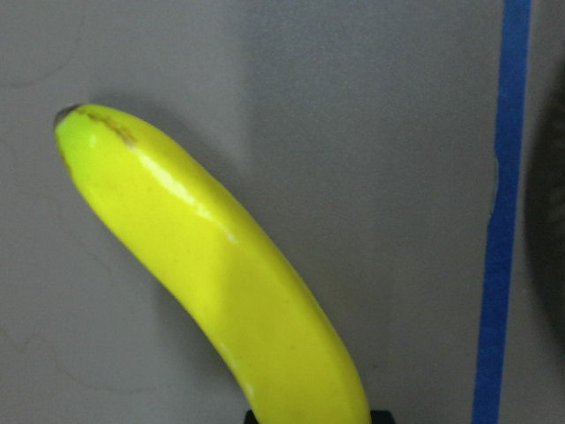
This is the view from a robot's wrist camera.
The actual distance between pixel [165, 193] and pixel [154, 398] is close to 9.8 centimeters.
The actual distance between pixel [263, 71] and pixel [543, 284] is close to 13.7 centimeters.
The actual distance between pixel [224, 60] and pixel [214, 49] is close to 0.6 centimeters.
